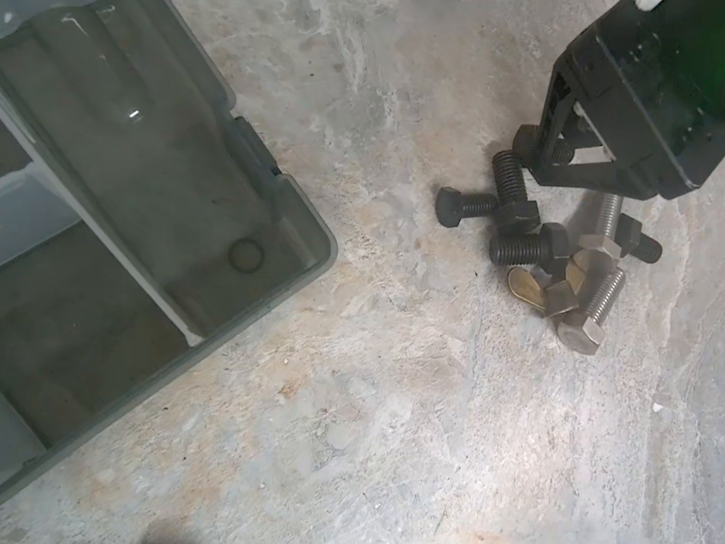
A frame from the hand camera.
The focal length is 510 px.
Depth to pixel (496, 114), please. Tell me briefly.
Maybe 28.9 cm.
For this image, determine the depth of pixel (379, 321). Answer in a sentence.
It's about 26.1 cm away.
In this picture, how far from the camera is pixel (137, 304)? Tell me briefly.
Estimated at 24.3 cm.
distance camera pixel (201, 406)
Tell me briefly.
Approximately 24.3 cm.
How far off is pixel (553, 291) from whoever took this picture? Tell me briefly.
About 26.3 cm from the camera.
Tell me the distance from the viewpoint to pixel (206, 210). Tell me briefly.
Close to 25.2 cm.
